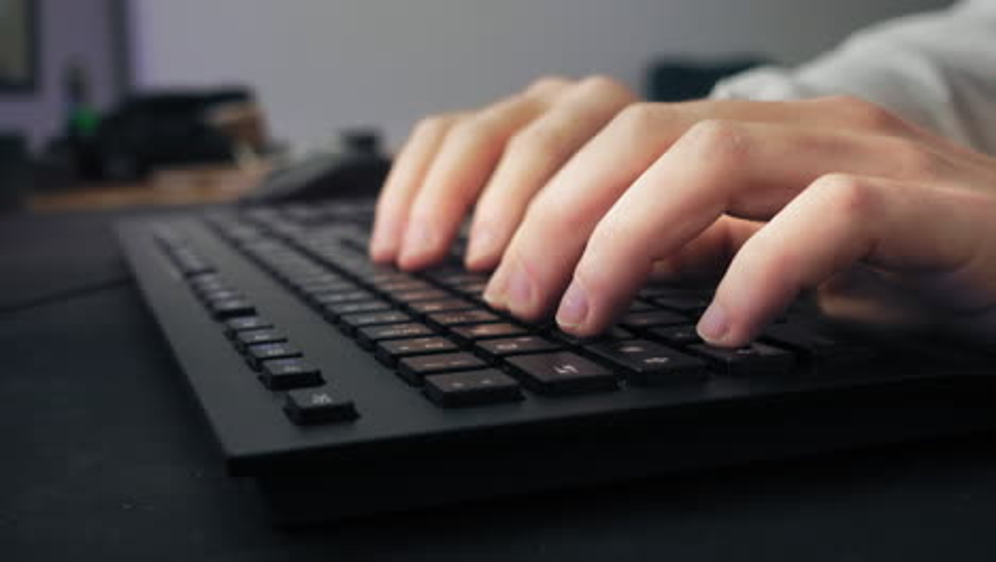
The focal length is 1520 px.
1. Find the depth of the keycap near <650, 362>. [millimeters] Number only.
224
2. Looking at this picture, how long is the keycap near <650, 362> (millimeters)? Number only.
17
